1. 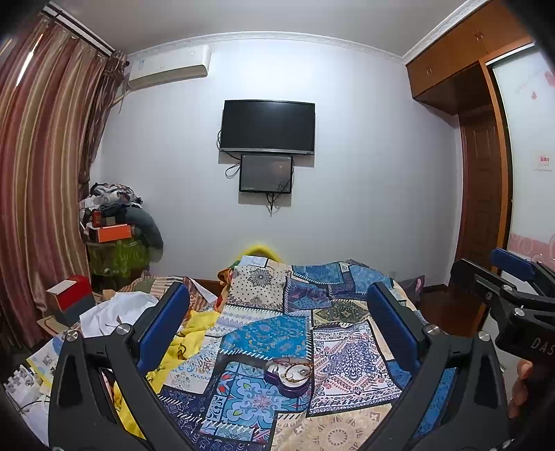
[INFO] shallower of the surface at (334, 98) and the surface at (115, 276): surface at (115, 276)
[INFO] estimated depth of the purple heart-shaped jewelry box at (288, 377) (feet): 1.1
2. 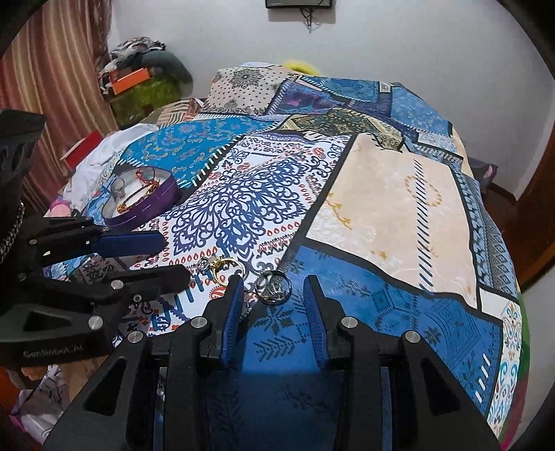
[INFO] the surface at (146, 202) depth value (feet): 0.7
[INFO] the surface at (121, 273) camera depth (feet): 0.3
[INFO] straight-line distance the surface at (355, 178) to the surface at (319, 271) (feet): 0.4
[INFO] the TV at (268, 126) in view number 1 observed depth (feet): 5.1
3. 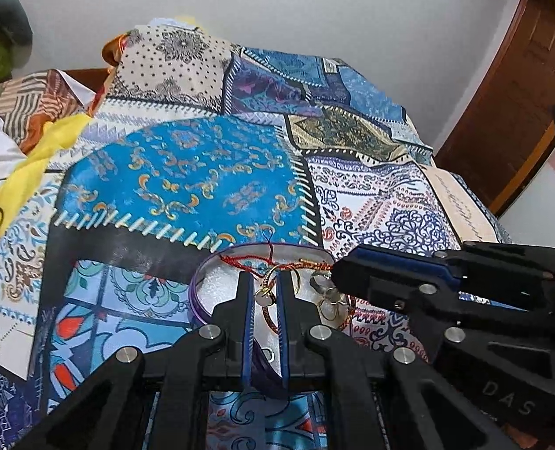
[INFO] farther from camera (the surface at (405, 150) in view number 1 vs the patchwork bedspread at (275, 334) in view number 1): surface at (405, 150) in view number 1
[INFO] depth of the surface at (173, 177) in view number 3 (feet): 0.7
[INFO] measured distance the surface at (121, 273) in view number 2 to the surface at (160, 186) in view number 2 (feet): 0.5
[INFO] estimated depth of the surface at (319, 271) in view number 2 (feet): 0.4
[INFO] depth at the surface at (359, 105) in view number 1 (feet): 5.3
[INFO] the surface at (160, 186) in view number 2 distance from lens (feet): 0.7
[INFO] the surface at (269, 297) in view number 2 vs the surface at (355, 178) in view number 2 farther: surface at (355, 178) in view number 2
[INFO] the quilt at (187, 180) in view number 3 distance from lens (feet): 0.7
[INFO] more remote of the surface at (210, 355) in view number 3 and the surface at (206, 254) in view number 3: surface at (206, 254) in view number 3
